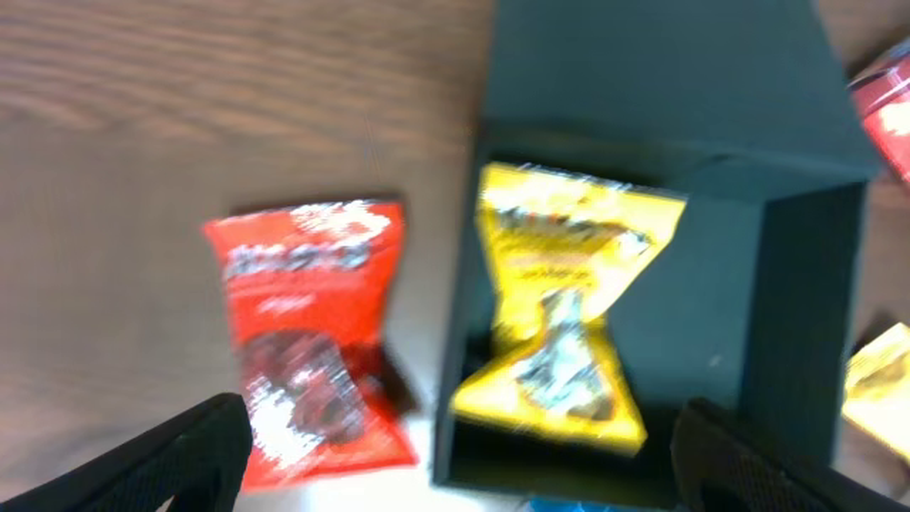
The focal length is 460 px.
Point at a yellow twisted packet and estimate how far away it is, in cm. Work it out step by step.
Pixel: (576, 229)
Edges: (542, 435), (585, 177)
Size in pixels = √((585 − 542)² + (435 − 177)²) = 262 px
Real size ≈ 14.6 cm
Depth = focal length × real size / size in pixels = 460 × 14.6 / 262 = 25.6 cm
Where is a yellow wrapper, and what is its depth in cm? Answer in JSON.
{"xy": [876, 406], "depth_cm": 28.4}
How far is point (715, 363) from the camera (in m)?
0.30
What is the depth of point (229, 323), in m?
0.29
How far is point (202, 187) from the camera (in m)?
0.29
